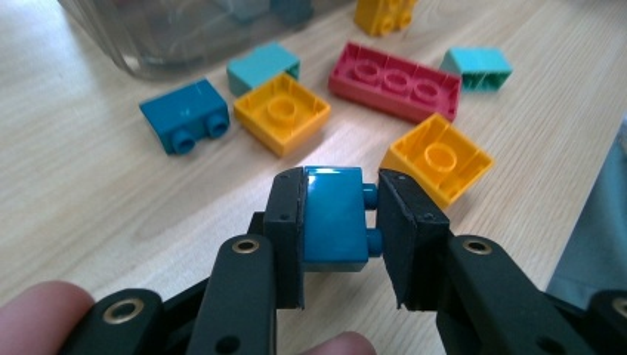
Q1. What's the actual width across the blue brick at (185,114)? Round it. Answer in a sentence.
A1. In reality, the blue brick at (185,114) is 3 cm wide.

